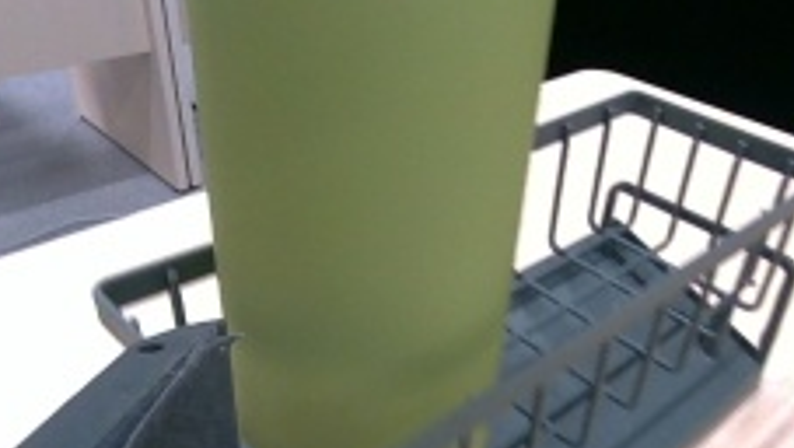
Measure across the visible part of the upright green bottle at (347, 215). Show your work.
Real size ≈ 6.3 cm
Opposite edges: (211, 215), (519, 215)
Size in the image = 519 − 211 = 308 px
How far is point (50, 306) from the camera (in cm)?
34.3
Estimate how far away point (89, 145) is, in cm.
194.1
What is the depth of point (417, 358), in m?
0.16
